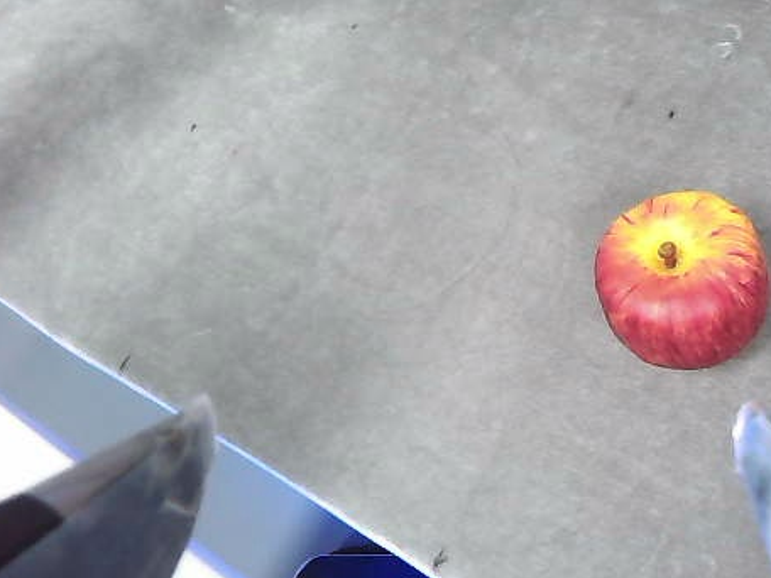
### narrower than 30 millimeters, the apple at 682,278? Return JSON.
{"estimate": false}

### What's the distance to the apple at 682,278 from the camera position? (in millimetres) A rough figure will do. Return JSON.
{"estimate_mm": 298}

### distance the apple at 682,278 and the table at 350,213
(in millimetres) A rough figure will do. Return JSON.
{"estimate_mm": 208}

